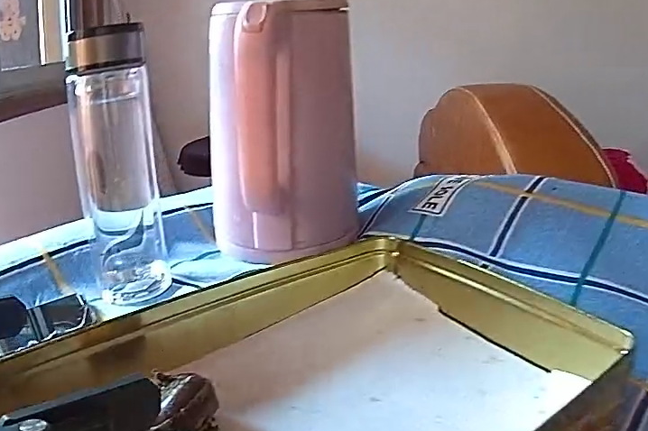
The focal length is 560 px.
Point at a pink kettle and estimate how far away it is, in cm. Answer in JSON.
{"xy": [284, 139], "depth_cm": 41.4}
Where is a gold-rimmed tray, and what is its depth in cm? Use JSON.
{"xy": [505, 292], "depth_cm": 31.9}
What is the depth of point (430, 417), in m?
0.277
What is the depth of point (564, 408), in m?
0.206
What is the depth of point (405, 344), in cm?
33.4
